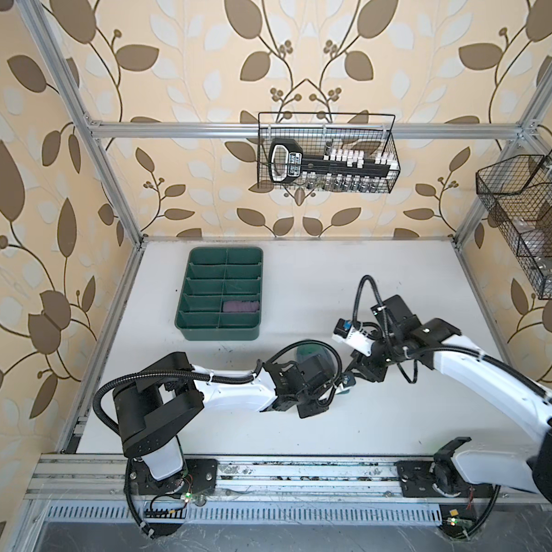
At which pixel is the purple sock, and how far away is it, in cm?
(231, 306), 98.2 cm
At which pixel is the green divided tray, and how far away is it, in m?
(221, 274), 1.048 m
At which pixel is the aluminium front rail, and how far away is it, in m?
(54, 477), 0.766 m
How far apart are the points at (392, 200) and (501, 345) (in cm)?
55.4
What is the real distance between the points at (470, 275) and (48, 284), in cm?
127.2
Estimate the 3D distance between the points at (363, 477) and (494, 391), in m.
0.417
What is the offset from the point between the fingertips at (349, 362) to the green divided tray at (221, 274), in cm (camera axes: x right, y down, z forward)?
-34.8, -21.3, 22.6
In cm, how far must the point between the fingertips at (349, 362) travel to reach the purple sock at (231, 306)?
37.0
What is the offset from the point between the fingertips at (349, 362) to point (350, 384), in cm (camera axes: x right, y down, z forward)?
-1.5, 2.9, -7.8
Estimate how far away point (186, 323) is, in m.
0.989
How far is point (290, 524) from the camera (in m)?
0.700
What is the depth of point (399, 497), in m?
0.737
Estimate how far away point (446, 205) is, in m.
1.149
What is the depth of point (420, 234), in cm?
124.6
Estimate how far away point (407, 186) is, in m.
1.083
